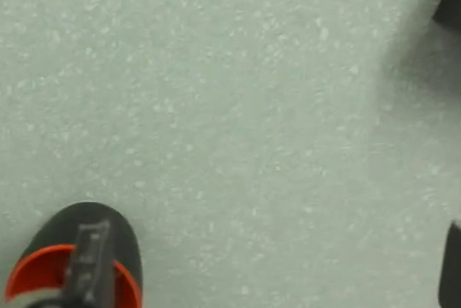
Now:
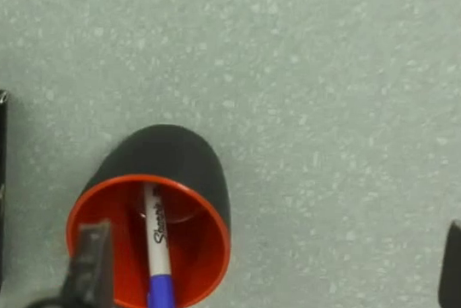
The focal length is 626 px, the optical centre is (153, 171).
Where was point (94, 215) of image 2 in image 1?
[28, 281]
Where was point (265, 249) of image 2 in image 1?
[175, 305]
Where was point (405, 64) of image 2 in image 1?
[274, 150]
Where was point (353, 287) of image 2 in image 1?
out of view
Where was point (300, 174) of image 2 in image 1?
[200, 240]
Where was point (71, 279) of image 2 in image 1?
on the gripper
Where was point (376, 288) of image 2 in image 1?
out of view
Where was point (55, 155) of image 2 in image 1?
out of view
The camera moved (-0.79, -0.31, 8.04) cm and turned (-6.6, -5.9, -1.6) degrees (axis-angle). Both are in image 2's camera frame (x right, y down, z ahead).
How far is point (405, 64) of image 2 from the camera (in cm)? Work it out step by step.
Match in image 1: (274, 150)
Lens distortion: small
Without the rotation = (274, 150) rotated by (6.6, 5.9, 1.6) degrees = (346, 80)
Parallax in x = 346 − 405 = -59 px
Pixels from centre = 346 − 153 = 193 px
Depth = (focal length × move right − pixels from centre × move ahead) ÷ parallax = (626 × (-0.79) − 193 × 8.04) ÷ (-59) = (-494.54 − 1551.72) ÷ (-59) = -2046.26 ÷ (-59) = 34.7 cm
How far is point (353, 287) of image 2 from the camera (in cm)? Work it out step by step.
Match in image 1: out of view, so can't triangulate
Estimated depth ≈ 43.3 cm
